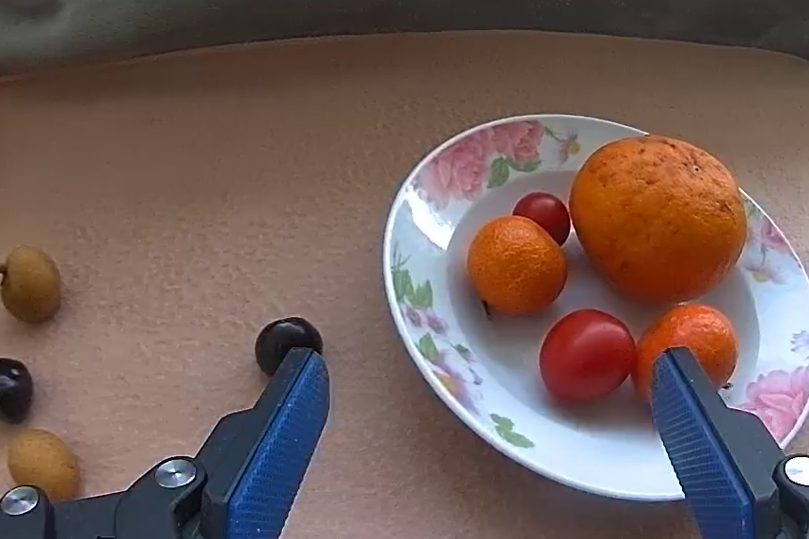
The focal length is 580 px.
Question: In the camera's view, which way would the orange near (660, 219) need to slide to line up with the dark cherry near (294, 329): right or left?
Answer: left

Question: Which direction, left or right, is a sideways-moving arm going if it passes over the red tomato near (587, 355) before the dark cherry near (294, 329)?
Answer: left

